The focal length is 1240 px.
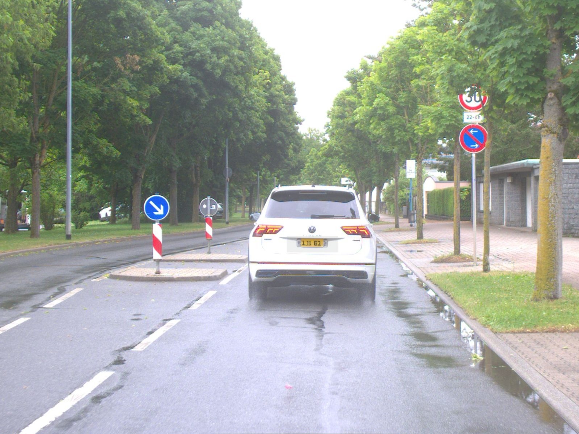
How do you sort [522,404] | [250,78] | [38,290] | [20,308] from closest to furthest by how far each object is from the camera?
[522,404], [20,308], [38,290], [250,78]

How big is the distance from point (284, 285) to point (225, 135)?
52.2 m

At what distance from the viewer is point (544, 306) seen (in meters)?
14.6

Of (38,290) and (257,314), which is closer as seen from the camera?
(257,314)

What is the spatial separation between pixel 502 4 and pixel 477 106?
9657 mm

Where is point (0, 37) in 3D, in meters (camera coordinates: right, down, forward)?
(-6.82, -4.22, 29.29)

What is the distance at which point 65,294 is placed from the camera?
704 inches

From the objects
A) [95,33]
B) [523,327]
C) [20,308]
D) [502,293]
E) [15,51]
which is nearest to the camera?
[523,327]

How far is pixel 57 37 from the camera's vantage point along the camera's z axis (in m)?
36.9

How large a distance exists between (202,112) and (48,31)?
75.6ft

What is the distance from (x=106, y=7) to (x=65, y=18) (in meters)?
2.84

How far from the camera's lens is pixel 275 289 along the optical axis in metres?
17.0

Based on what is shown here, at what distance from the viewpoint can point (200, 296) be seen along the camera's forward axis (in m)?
17.8

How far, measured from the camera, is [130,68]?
141ft

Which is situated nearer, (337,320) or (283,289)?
(337,320)

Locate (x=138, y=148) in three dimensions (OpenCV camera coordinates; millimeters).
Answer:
(-6233, -2799, 51368)

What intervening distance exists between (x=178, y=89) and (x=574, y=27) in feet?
119

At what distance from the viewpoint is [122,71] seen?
41.4 meters

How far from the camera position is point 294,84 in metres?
79.9

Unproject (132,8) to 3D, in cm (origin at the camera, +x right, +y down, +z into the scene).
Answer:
(-504, -666, 3991)

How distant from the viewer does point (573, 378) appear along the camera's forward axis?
10109mm

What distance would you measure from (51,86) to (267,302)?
26.7m

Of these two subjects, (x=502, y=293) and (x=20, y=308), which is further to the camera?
(x=502, y=293)
